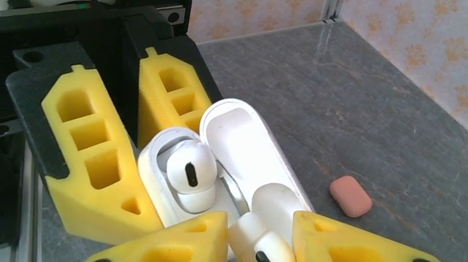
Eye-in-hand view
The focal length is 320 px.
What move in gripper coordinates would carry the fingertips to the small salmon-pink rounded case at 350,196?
12.7 cm to the right; 23.6 cm down; 27.7 cm forward
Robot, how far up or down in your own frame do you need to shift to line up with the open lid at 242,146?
1.6 cm up
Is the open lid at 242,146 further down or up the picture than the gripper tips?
Up
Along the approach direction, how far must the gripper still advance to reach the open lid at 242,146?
About 1.9 cm
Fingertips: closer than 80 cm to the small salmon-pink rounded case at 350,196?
Yep
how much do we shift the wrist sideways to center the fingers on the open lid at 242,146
0.7 cm to the left
